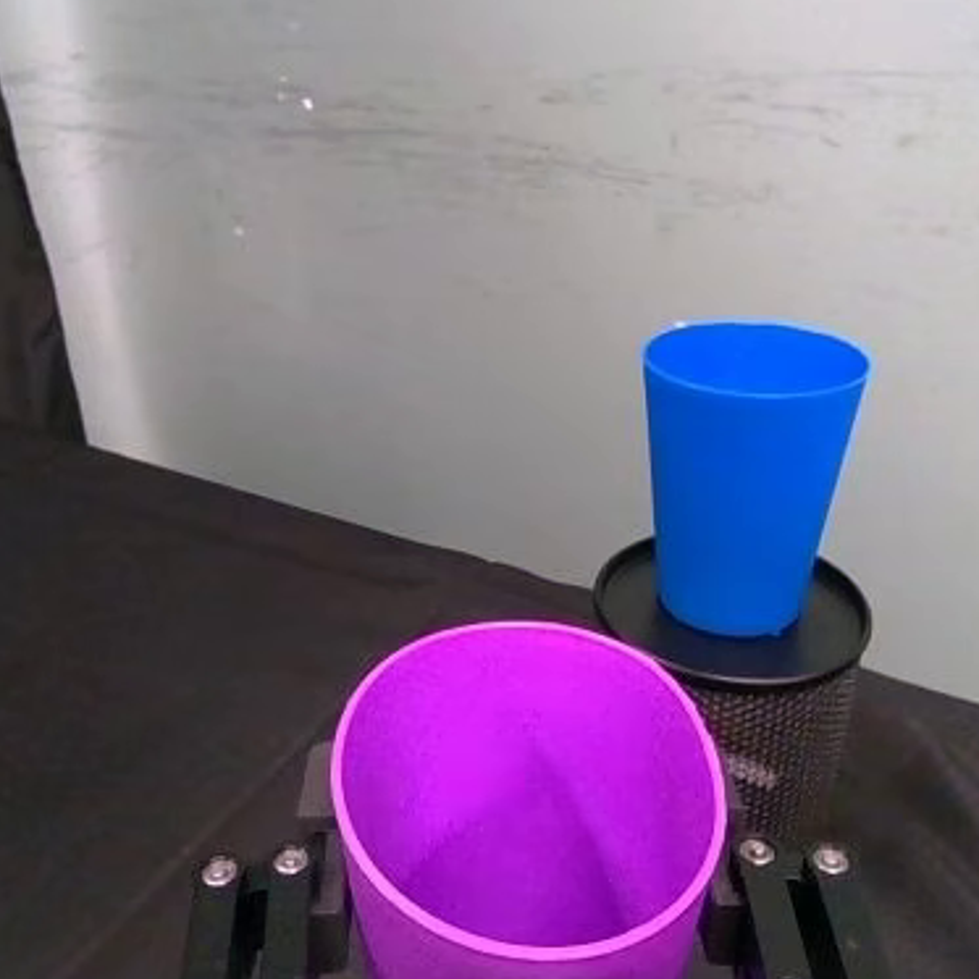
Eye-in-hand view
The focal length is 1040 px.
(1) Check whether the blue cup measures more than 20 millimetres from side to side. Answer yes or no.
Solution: yes
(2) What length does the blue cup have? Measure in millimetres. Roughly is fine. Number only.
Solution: 96
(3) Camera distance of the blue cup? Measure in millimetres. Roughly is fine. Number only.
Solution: 270
